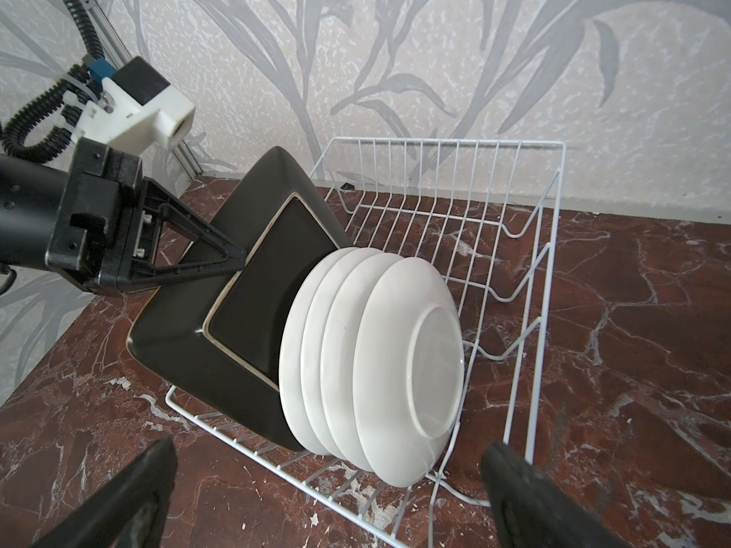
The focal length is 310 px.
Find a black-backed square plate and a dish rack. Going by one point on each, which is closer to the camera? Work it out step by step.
Black-backed square plate: at (200, 342), depth ≈ 21.6 cm
Dish rack: at (514, 238), depth ≈ 46.3 cm
Comparison: 21.6 < 46.3
Closer: black-backed square plate
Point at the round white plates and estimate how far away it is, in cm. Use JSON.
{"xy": [395, 362], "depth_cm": 24.6}
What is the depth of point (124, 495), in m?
0.072
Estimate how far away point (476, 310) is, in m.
0.419
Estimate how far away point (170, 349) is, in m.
0.208
